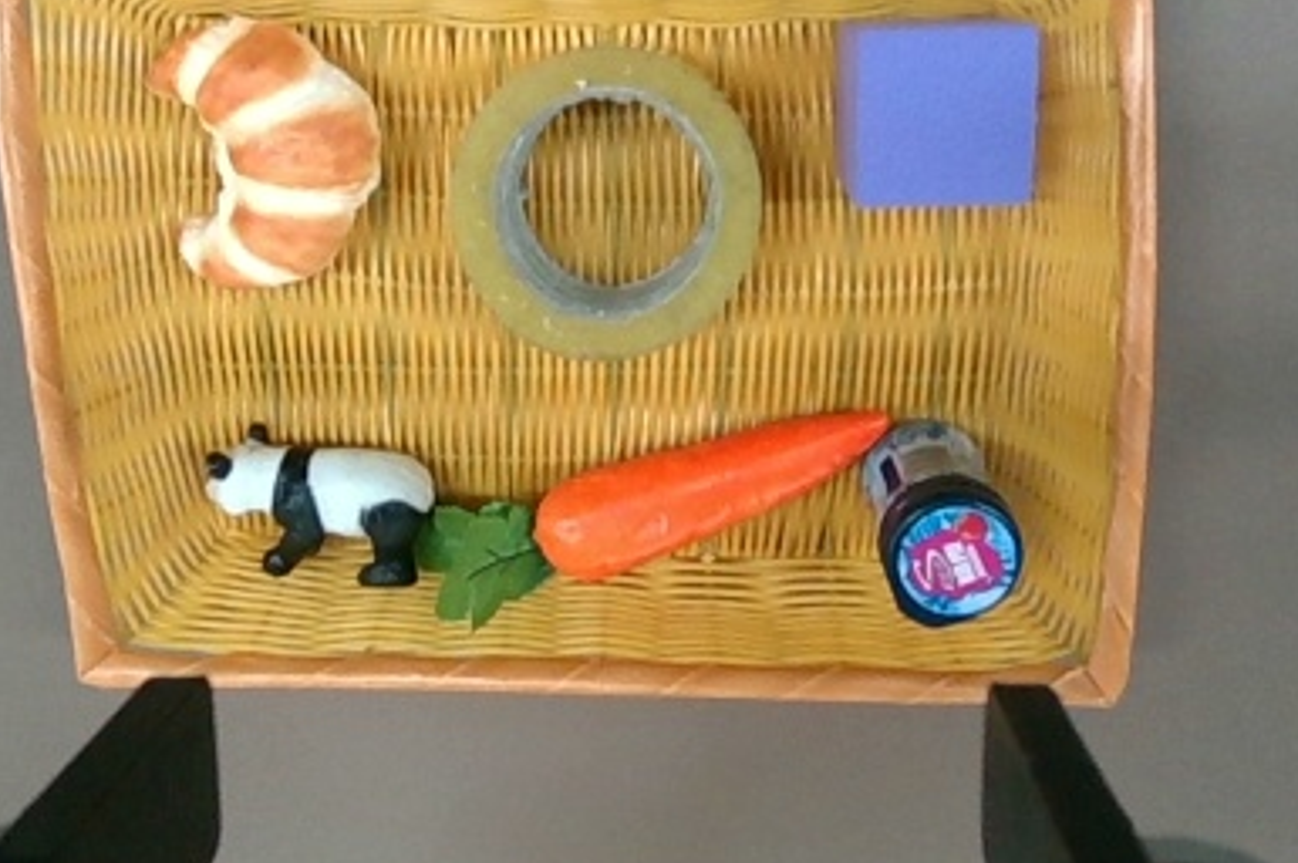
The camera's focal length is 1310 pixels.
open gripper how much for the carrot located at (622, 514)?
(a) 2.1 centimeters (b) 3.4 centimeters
b
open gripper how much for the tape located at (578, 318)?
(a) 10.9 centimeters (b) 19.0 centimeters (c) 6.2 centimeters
a
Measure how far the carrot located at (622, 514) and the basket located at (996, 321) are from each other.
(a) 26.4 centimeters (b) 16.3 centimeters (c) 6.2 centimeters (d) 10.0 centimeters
b
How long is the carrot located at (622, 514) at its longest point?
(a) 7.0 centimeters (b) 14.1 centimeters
b
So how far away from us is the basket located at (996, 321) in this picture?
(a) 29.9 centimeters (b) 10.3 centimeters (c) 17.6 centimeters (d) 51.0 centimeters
d
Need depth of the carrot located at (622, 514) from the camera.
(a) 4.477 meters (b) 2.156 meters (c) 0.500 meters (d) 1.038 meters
c
